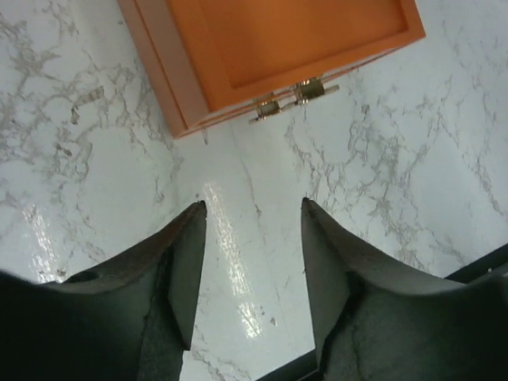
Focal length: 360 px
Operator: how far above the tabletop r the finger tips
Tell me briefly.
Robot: The tips are 7.4 inches up.
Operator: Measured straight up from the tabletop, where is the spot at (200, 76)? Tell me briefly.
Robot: It's 5.8 inches up.
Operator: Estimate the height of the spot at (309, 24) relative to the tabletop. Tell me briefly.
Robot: It's 5.7 inches up.
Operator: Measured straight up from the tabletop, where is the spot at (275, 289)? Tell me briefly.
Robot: Its height is 0.0 inches.
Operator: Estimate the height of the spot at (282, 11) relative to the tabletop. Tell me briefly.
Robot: It's 5.7 inches up.
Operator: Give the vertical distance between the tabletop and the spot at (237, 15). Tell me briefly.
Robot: It's 5.7 inches up.
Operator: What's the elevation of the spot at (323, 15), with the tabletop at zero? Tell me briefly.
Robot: It's 5.7 inches up.
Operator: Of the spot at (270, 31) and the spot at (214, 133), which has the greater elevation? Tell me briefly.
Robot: The spot at (270, 31) is higher.
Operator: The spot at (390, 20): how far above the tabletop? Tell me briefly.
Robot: It's 5.8 inches up.
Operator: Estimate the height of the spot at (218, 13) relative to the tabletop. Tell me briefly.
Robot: It's 5.7 inches up.
